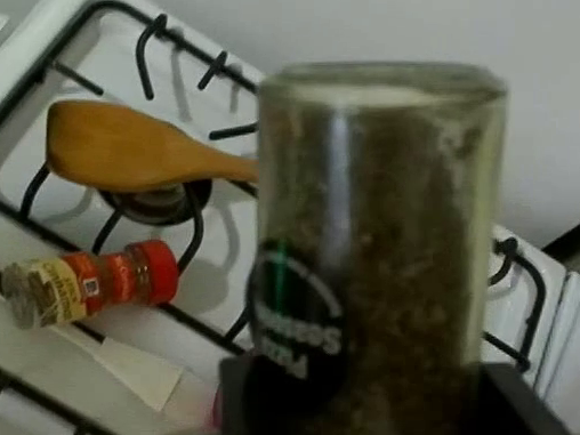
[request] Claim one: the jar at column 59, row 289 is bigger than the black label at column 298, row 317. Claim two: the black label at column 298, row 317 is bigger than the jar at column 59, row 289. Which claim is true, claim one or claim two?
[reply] claim one
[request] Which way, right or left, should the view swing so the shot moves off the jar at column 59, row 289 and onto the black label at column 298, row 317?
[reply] right
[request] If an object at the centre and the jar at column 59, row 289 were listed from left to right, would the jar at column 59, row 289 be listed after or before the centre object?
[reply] before
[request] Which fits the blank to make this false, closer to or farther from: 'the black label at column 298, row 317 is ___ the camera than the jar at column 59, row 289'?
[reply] farther from
